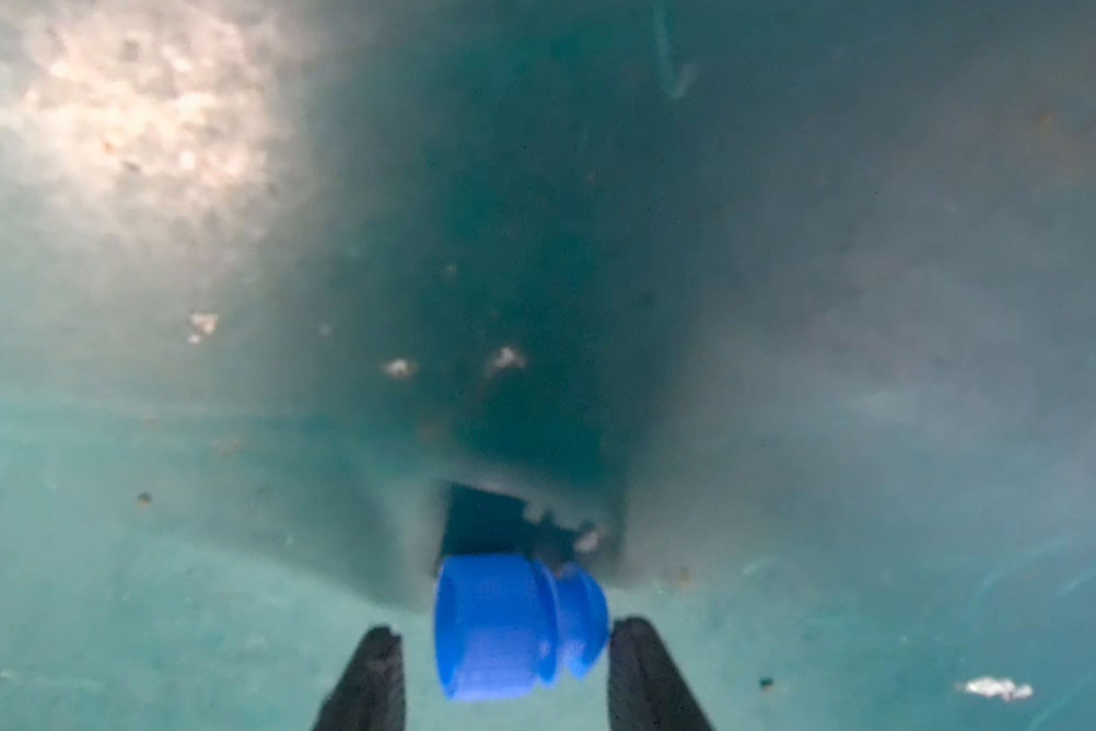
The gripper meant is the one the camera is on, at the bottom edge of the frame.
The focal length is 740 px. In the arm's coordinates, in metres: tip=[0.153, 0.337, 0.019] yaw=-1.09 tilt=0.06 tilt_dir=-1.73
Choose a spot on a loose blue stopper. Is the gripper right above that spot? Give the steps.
Loose blue stopper: pixel (516, 624)
Going straight down, the gripper lands at: (494, 677)
Gap right in the picture ≈ 0.003 m
Gap up in the picture ≈ 0.012 m
Picture right, in the arm's axes = (cos(yaw), sin(yaw)) = (cos(-1.09), sin(-1.09)) = (0.462, -0.887)
Picture up, in the arm's axes = (-sin(yaw), cos(yaw)) = (0.887, 0.462)
Move = gap right × picture right + gap up × picture up = 0.003 × (0.462, -0.887) + 0.012 × (0.887, 0.462) = (0.012, 0.003) m
New position = tip + move = (0.153, 0.337) + (0.012, 0.003) = (0.165, 0.340) m
Distance to move = √(0.012² + 0.003²) = 0.012 m
Lined up (within 0.02 m)? 0.012 < 0.02, so yes
